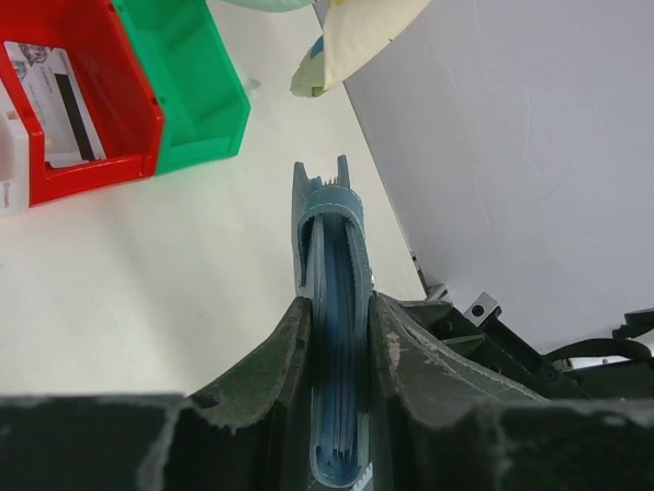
The 3D distance between the point at 350,393 and the point at 103,17 comes to 44 centimetres.
From where the picture was taken, the point at 607,299 is about 80 centimetres away.
The distance between the lens and the point at 159,54 is 56 centimetres.
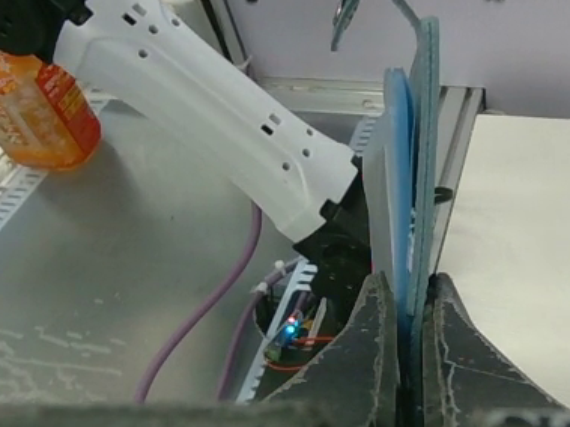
The 3D distance between the point at 485,220 and the point at 89,330 comes to 37 centimetres.
From where the picture was taken, the point at 476,140 is about 67 centimetres away.
The distance between the lens and the point at 166,357 is 58 centimetres.
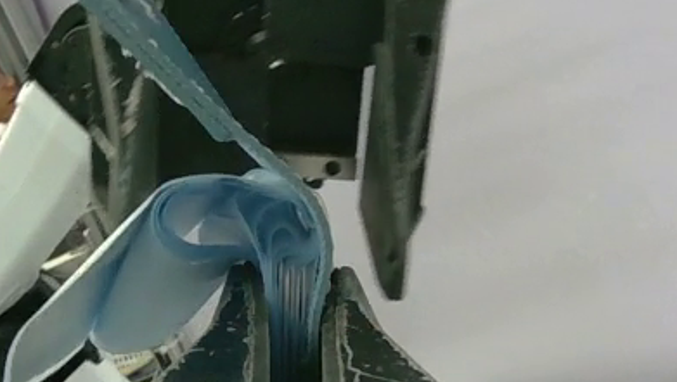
The 3D distance between the point at 485,194 and the point at 433,249 comes to 8 centimetres.
From where the picture was taken, the point at 672,239 is about 67 centimetres away.
The distance between the lens and the point at 485,194 is 70 centimetres.
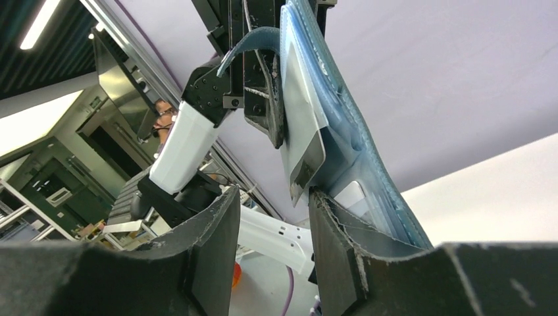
The 3D distance between the point at 443,185 and the point at 256,42 comes to 59 centimetres.
From where the picture was taken, the point at 532,43 is about 51 centimetres away.
The distance between the lens and the point at 83,125 is 449 centimetres.
